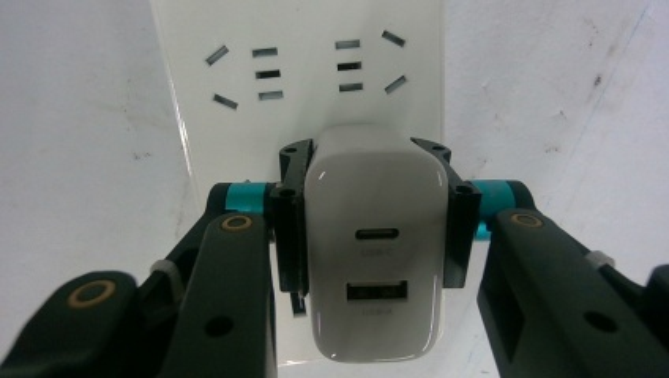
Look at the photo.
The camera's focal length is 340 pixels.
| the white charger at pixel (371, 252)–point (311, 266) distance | 0.014 m |
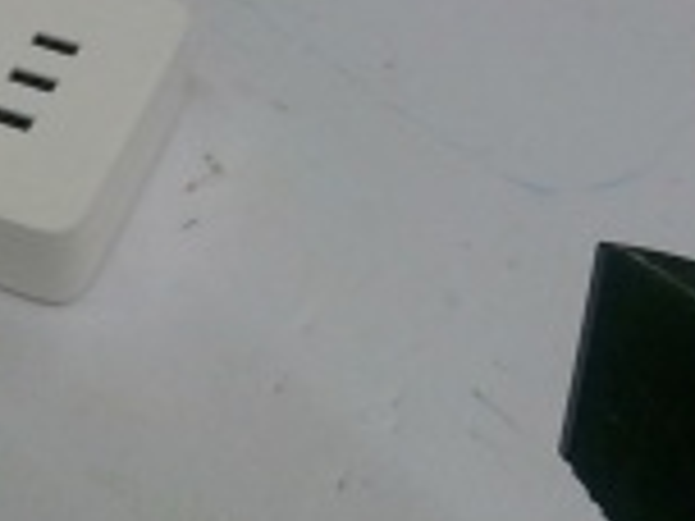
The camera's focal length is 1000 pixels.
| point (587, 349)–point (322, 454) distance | 0.125 m |
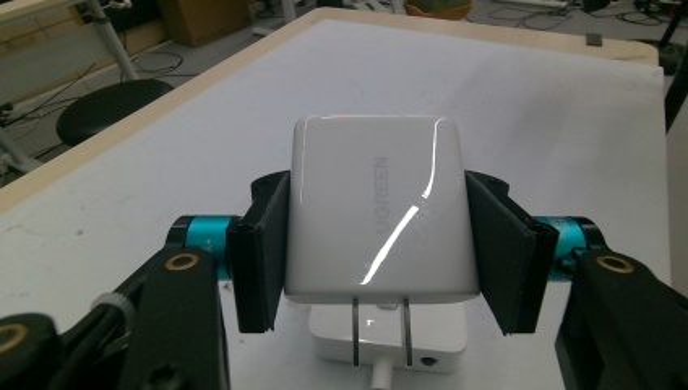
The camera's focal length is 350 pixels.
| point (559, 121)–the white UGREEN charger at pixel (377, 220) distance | 0.358 m |
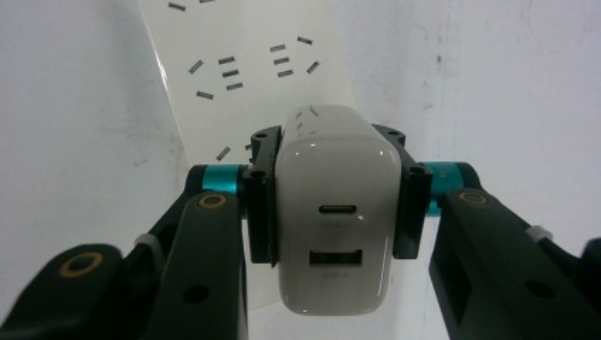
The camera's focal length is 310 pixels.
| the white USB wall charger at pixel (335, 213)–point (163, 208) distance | 0.118 m |
